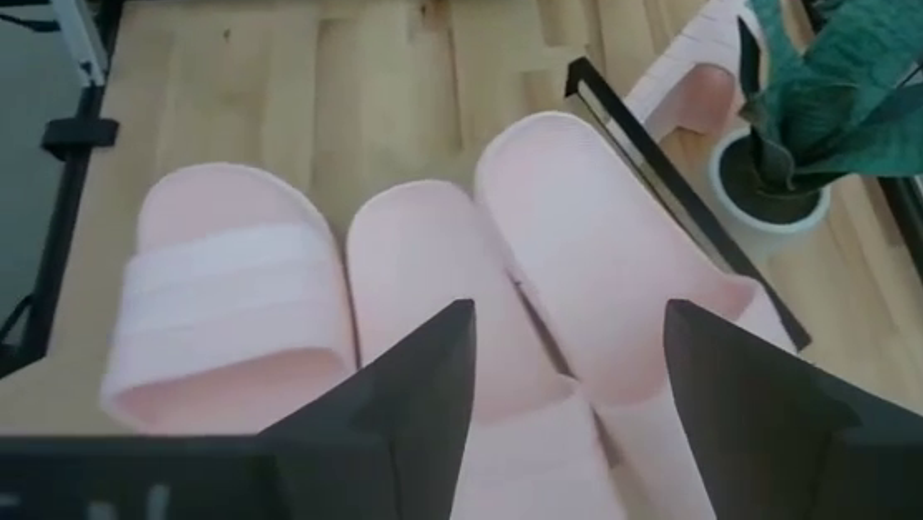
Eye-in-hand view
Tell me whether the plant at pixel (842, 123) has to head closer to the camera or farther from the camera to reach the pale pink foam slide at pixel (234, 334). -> Closer.
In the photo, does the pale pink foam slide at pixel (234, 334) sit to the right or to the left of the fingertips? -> Left.
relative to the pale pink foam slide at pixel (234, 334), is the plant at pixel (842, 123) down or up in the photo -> Up.
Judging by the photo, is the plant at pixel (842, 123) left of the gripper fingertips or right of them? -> Right.
